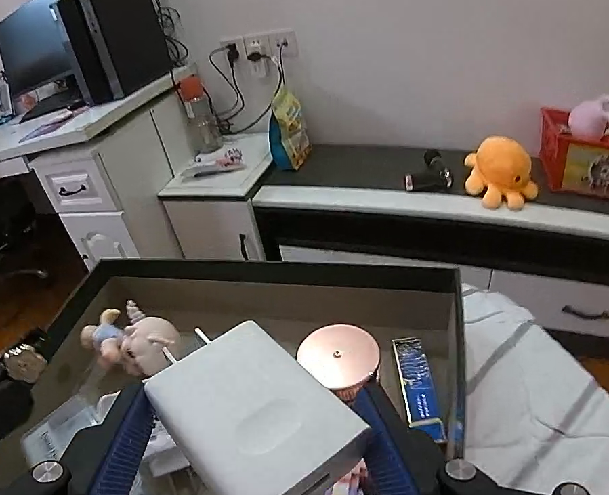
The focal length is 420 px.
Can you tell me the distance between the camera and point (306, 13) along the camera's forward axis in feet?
3.642

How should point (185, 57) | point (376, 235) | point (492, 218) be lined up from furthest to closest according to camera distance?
point (185, 57), point (376, 235), point (492, 218)

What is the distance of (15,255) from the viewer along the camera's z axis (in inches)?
70.26

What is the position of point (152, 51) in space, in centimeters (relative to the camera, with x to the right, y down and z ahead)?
(-45.6, -63.1, 115.2)

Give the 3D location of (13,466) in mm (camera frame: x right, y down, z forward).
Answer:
(-196, 148, 205)

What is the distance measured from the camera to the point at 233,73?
1.279 metres

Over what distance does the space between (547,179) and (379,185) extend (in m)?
0.486

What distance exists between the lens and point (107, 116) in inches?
38.39

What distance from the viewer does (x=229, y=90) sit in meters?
1.320

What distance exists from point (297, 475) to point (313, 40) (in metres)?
1.269

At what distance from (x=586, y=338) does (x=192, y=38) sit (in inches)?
60.52

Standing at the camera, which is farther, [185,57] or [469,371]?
[185,57]

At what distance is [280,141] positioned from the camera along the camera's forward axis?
46.54 inches

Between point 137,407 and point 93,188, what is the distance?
3.594ft

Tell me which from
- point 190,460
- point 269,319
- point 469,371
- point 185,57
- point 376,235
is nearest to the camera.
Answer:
point 190,460

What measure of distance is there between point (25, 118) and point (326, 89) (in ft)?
3.919

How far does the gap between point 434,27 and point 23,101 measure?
5.774 feet

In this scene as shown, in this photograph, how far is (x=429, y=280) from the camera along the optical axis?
26.3cm

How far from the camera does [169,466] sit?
200 millimetres

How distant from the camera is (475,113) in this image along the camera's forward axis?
3.714ft

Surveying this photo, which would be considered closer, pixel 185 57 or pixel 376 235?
pixel 376 235

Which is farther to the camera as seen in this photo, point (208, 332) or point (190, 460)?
point (208, 332)

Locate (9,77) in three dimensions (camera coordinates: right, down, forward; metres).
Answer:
(-1.213, -0.768, 1.344)
